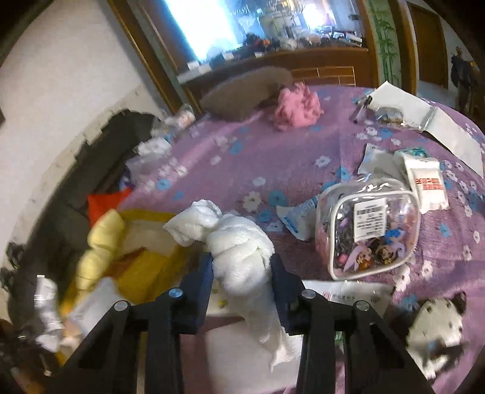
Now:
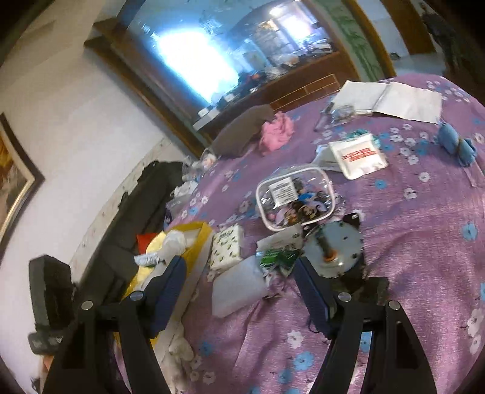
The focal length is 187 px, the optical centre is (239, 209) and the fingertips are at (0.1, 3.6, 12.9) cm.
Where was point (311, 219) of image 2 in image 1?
[384, 266]
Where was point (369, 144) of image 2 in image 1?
[437, 175]
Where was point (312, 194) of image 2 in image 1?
[401, 232]
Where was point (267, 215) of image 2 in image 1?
[338, 255]
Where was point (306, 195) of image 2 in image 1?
[394, 232]
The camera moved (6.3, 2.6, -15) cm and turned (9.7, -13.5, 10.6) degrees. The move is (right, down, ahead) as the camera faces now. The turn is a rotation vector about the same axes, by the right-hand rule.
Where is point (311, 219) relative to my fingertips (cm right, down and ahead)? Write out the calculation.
Same point in image 1: (384, 266)
Lens distortion: too large to triangulate
Estimated depth ≈ 22.6 cm
Right of the camera ≈ 9.2 cm
Down from the camera ≈ 1.4 cm
Offset = (right, down, depth) − fingertips = (9.2, 1.4, 22.6) − (0.1, 3.6, 12.9) = (9.1, -2.2, 9.7) cm
Between the fingers? no
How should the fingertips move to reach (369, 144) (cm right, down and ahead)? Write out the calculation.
Same point in image 1: (437, 175)
Lens distortion: too large to triangulate
Estimated depth ≈ 22.6 cm
Right of the camera ≈ 20.4 cm
Down from the camera ≈ -10.1 cm
Offset = (right, down, depth) − fingertips = (20.4, -10.1, 22.6) − (0.1, 3.6, 12.9) = (20.3, -13.7, 9.7) cm
Between the fingers? no
